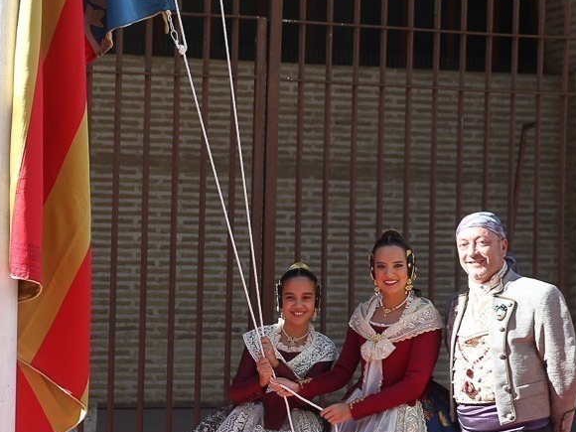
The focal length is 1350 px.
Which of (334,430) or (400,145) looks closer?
(334,430)

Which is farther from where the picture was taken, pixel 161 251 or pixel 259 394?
pixel 161 251

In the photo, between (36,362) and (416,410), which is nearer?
(36,362)

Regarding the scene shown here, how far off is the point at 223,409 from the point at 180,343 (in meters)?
6.53

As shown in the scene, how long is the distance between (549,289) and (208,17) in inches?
68.1

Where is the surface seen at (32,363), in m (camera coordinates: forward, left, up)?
(3.94, 0.75, -0.43)

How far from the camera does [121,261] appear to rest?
37.4 ft

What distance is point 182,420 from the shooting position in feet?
35.0

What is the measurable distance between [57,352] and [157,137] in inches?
293

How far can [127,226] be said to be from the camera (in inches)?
449

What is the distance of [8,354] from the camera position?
3527mm

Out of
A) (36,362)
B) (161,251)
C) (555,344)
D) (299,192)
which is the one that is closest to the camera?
(36,362)

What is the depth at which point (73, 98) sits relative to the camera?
387 centimetres

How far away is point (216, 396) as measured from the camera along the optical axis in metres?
11.7

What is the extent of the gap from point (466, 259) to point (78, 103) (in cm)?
163

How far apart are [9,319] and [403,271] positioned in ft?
5.92

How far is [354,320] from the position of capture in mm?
5070

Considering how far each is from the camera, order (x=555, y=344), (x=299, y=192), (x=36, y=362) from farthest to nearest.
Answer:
1. (x=299, y=192)
2. (x=555, y=344)
3. (x=36, y=362)

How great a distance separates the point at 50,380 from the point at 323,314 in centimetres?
165

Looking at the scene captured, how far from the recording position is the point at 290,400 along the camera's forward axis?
4.96 metres

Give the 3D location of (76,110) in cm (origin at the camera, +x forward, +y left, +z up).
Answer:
(387, 61, 30)

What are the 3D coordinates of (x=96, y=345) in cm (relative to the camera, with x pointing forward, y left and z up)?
(1123, 159, -107)

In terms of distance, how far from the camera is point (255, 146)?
5.62m
